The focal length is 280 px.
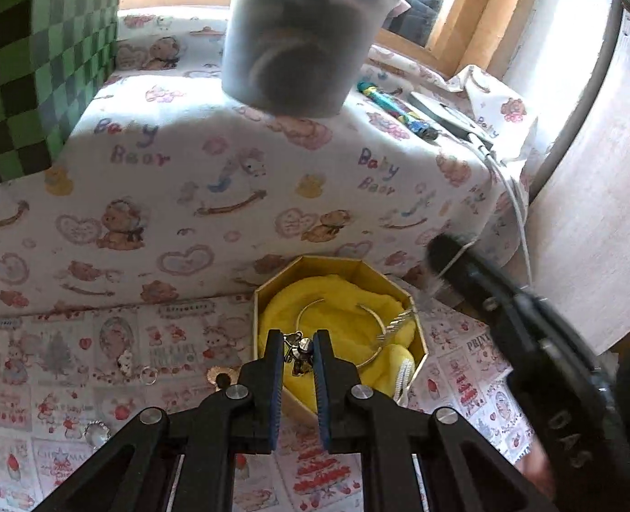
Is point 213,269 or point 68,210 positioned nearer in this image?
point 68,210

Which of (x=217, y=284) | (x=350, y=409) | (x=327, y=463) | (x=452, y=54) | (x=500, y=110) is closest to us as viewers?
(x=350, y=409)

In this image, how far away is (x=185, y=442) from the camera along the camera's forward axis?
0.200ft

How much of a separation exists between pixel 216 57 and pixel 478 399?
386 mm

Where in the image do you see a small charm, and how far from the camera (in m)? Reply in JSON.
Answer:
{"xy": [302, 351], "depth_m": 0.125}

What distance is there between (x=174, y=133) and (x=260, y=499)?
8.14 inches

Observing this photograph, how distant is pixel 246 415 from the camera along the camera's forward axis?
0.240 ft

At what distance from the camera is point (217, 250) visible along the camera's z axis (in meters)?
0.169

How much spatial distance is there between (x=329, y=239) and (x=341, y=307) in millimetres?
53

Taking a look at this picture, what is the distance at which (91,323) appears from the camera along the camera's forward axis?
6.10 inches

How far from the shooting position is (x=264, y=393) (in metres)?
0.081

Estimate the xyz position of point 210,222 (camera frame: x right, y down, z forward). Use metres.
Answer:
(-0.058, -0.019, 0.148)

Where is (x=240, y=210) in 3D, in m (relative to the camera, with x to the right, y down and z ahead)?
(-0.041, -0.025, 0.151)

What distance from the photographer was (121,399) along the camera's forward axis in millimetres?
134

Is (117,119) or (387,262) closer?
(117,119)

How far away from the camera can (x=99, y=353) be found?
0.146 metres

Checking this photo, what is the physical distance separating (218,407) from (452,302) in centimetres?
38.0

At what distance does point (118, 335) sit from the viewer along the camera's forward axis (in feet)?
0.525
